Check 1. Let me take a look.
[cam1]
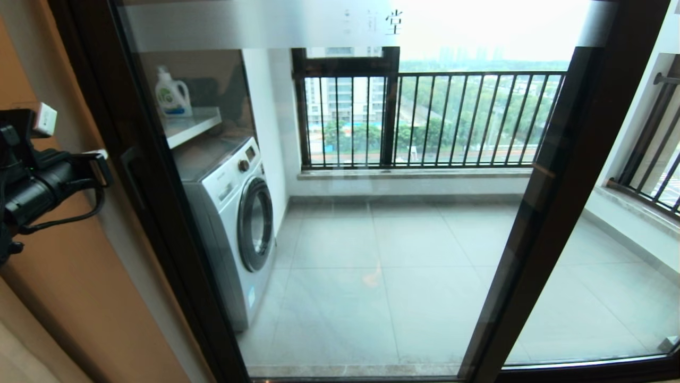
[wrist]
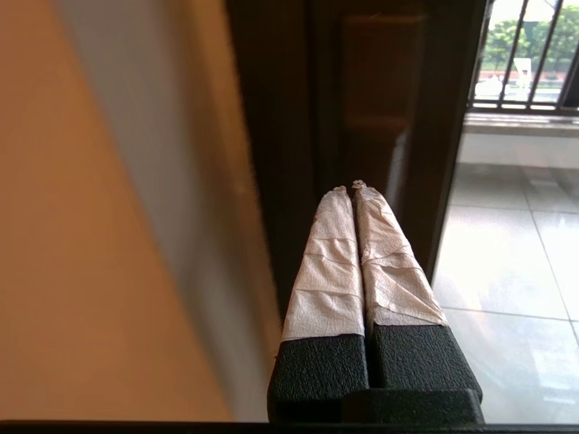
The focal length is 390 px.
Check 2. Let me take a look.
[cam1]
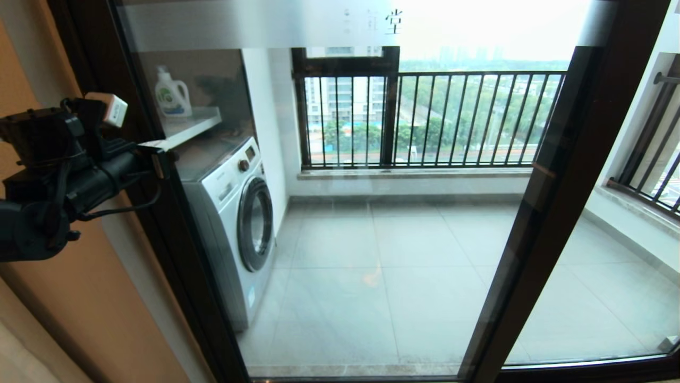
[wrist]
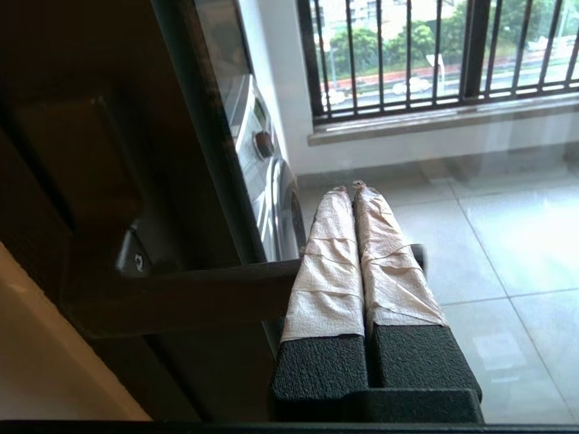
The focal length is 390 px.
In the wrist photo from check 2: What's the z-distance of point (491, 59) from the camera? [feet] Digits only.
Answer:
7
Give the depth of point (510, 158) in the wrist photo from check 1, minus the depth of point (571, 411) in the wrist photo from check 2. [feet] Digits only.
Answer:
3
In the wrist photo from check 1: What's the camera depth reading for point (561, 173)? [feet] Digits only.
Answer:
6
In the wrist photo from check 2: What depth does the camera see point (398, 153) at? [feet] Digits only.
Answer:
7
